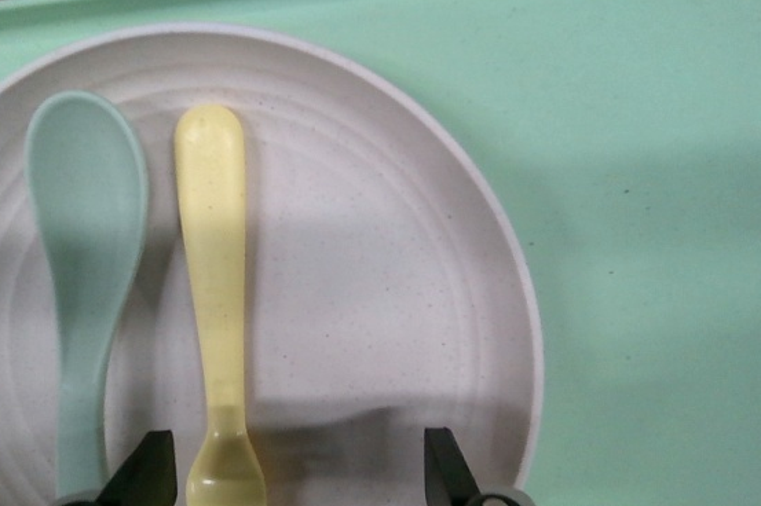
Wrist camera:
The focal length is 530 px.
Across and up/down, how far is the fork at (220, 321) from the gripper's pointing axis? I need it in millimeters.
Left 25 mm / up 39 mm.

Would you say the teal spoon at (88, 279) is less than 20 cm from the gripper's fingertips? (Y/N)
Y

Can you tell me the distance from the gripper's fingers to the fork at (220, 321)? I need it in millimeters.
Approximately 46 mm.

